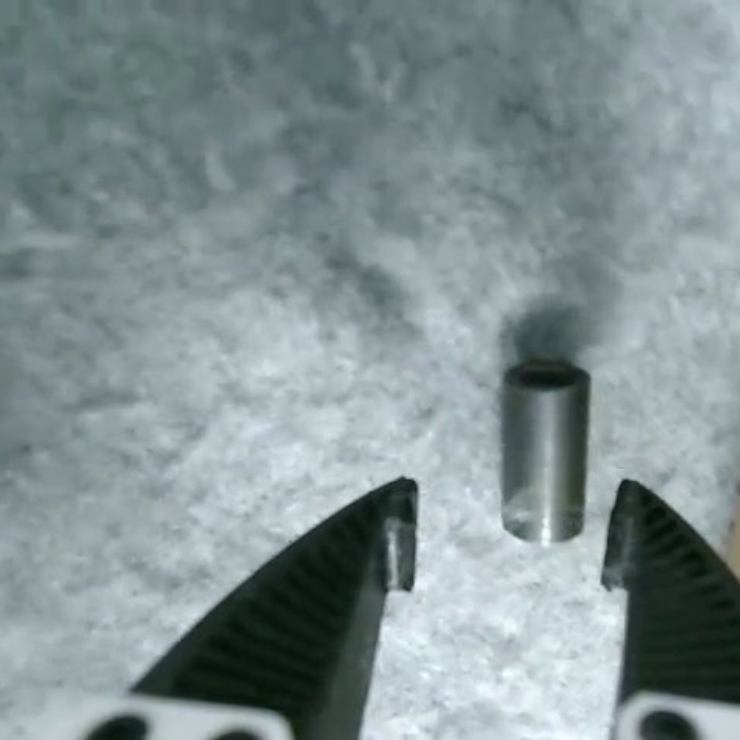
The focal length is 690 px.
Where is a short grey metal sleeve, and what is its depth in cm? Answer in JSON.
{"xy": [546, 393], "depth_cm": 13.4}
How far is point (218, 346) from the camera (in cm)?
14.2
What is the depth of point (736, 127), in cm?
13.9
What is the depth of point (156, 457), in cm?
14.7
